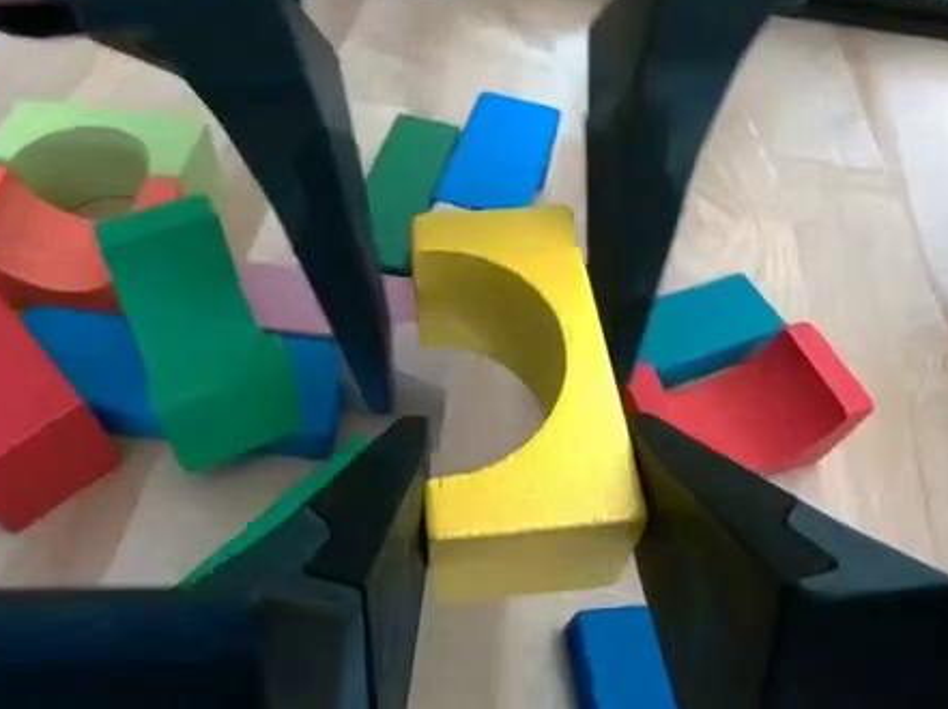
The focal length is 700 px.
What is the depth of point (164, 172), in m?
0.206
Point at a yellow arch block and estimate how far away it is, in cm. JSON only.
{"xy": [532, 518], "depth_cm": 9.1}
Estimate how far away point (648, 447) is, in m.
0.093
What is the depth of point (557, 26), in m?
0.333
